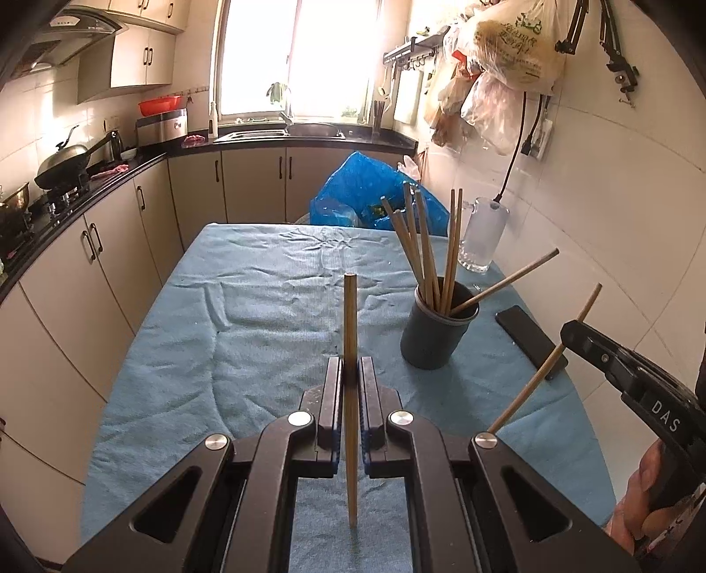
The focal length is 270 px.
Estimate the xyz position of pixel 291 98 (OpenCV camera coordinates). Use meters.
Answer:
(-0.395, -1.314, 1.438)

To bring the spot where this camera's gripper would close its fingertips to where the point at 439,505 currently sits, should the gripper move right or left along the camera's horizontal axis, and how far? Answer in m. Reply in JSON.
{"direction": "right", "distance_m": 0.020}

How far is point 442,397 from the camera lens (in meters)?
0.313

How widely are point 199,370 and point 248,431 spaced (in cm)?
10.6

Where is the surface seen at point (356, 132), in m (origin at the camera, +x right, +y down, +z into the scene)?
(0.040, -1.168, 1.692)

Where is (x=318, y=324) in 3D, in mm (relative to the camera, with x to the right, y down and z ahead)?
(-46, 43, 385)

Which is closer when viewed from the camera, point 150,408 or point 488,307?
point 150,408

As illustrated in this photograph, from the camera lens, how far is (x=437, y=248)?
61.0cm

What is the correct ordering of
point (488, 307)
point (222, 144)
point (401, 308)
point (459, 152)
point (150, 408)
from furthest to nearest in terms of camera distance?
point (222, 144), point (459, 152), point (488, 307), point (401, 308), point (150, 408)

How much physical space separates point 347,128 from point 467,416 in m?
1.939

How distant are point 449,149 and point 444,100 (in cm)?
24.8

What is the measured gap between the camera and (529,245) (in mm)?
595

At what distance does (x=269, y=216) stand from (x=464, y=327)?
4.739 ft

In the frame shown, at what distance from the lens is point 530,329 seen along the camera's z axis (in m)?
0.416

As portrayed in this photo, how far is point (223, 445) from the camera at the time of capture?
2.52 inches

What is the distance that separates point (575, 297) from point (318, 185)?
1.340 meters

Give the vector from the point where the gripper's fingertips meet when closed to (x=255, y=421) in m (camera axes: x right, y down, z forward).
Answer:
(-0.104, 0.104, 0.130)

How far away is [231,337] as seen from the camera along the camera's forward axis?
1.126 ft

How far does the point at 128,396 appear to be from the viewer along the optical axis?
0.236 meters

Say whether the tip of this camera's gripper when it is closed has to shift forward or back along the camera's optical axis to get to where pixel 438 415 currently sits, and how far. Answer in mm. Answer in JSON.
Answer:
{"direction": "forward", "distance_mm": 162}

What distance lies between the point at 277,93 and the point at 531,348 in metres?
1.815

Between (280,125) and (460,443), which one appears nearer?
(460,443)

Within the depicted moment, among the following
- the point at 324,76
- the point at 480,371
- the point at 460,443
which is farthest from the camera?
the point at 324,76

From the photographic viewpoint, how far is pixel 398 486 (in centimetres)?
22.3

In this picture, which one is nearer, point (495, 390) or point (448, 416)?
point (448, 416)

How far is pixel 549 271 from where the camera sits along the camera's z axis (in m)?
0.529

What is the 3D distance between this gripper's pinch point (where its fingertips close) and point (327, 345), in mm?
232
